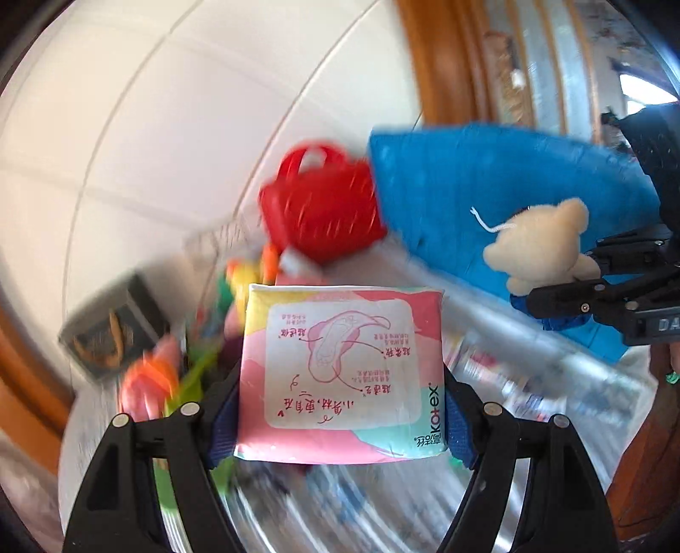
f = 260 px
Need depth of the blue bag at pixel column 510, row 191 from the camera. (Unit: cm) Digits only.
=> 26.4
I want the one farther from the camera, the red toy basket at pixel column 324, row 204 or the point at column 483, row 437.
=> red toy basket at pixel column 324, row 204
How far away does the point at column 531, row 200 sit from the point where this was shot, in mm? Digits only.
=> 244
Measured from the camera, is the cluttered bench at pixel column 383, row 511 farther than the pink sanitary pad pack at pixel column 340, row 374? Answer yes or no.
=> yes
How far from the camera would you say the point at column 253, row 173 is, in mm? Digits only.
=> 591
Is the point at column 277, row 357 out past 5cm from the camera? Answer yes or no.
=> yes
